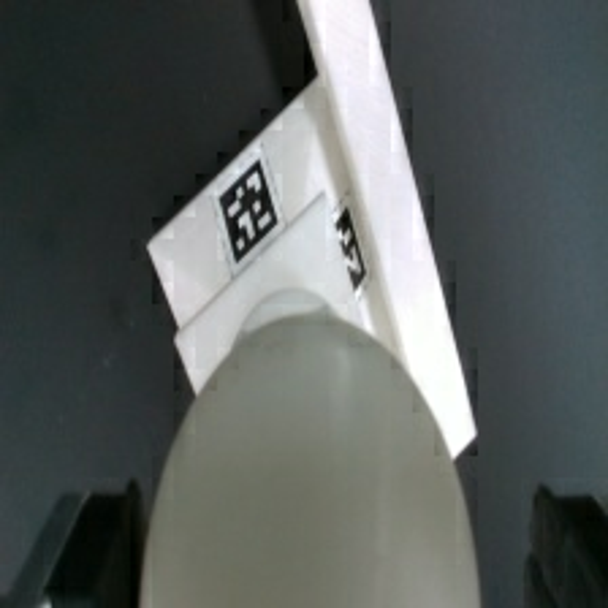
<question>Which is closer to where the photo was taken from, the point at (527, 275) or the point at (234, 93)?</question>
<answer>It looks like the point at (234, 93) is nearer.</answer>
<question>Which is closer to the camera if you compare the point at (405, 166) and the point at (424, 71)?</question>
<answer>The closer one is the point at (405, 166).</answer>
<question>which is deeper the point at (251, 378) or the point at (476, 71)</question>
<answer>The point at (476, 71), I'd say.</answer>
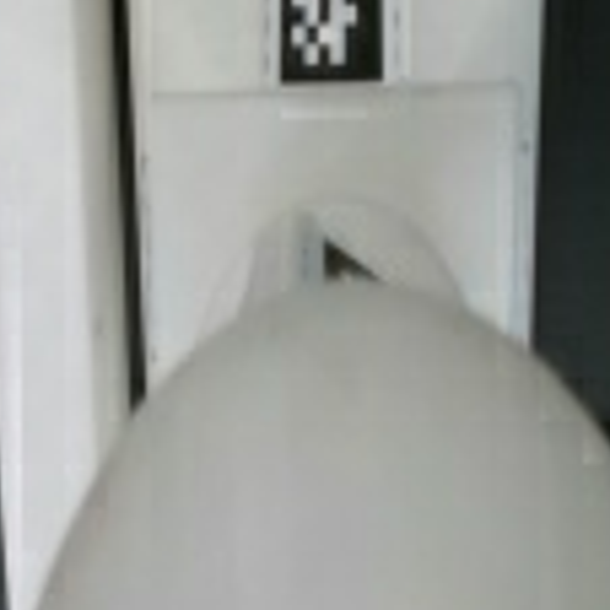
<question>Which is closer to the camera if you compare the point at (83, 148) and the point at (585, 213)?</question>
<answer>The closer one is the point at (83, 148).</answer>
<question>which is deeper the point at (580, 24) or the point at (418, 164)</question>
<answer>The point at (580, 24), I'd say.</answer>
